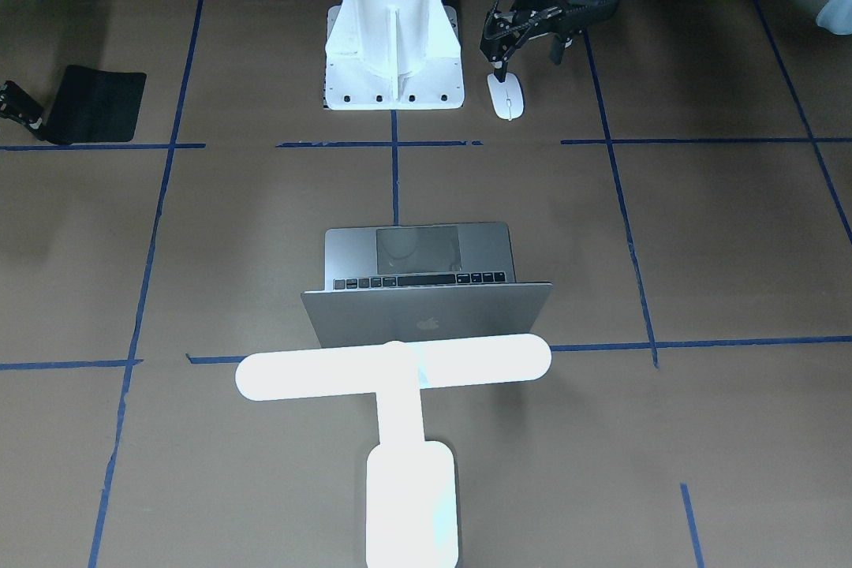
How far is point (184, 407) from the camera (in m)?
0.788
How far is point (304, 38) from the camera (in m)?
1.094
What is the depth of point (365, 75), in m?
1.042
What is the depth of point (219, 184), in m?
0.949
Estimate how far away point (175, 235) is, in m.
0.904
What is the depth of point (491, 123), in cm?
102.6
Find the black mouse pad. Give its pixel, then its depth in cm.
(91, 105), 100.2 cm
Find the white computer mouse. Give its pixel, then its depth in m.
(507, 99), 1.015 m
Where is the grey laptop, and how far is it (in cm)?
(394, 282), 87.1 cm
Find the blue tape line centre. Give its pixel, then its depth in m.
(395, 177), 0.965 m
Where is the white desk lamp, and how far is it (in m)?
(412, 507), 0.427 m
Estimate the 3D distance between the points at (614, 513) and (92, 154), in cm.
103.6
